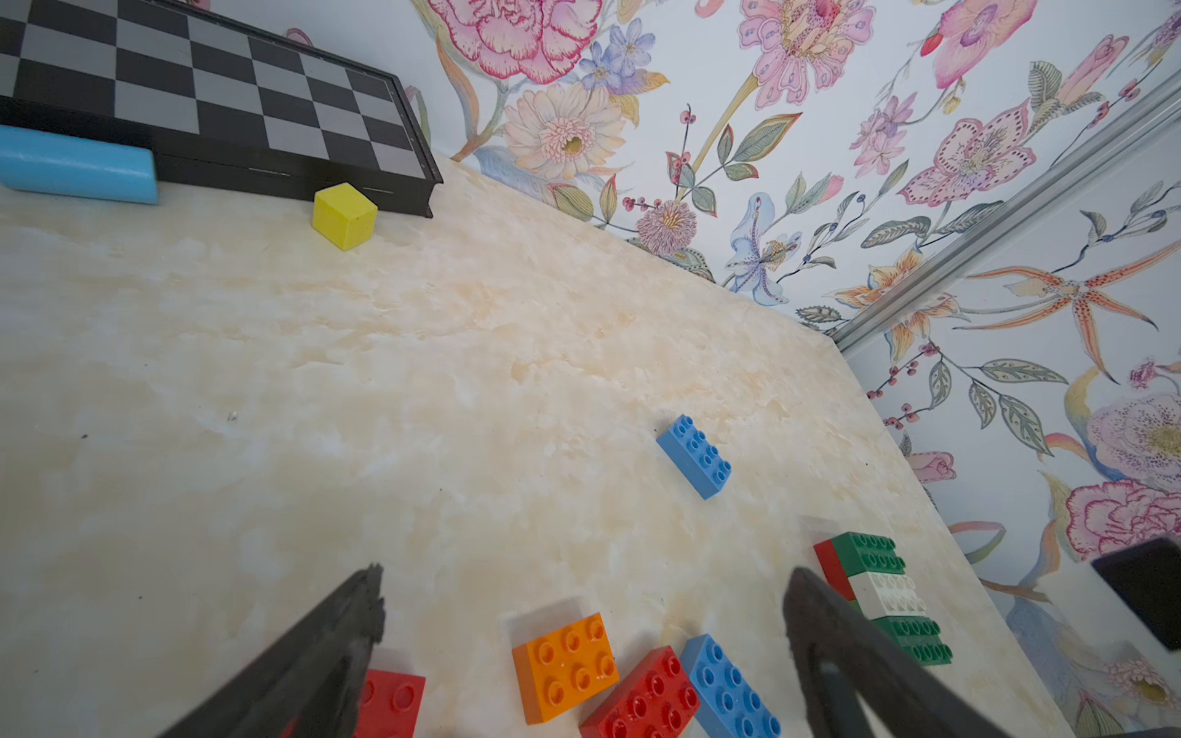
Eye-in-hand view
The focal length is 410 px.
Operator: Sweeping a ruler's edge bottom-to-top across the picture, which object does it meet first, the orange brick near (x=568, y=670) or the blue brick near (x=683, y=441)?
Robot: the orange brick
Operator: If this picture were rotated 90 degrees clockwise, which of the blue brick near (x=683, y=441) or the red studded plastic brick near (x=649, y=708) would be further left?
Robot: the red studded plastic brick
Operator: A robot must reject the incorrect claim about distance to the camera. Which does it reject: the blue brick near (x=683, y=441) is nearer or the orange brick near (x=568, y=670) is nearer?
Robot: the blue brick is nearer
